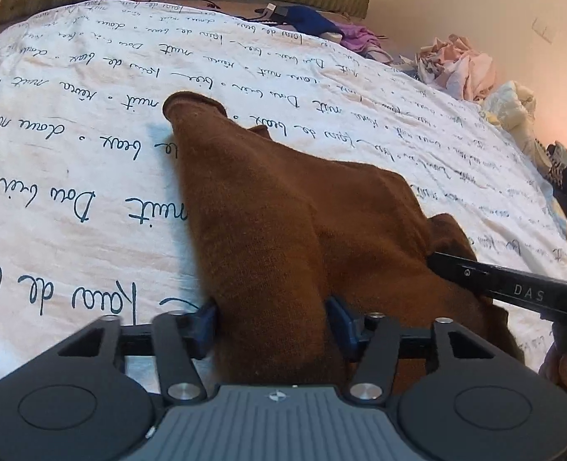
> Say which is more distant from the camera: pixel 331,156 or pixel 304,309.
pixel 331,156
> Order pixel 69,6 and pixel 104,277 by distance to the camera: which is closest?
pixel 104,277
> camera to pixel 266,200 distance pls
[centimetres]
14.7 cm
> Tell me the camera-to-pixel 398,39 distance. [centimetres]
180.1 cm
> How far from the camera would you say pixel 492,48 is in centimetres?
142.7 cm
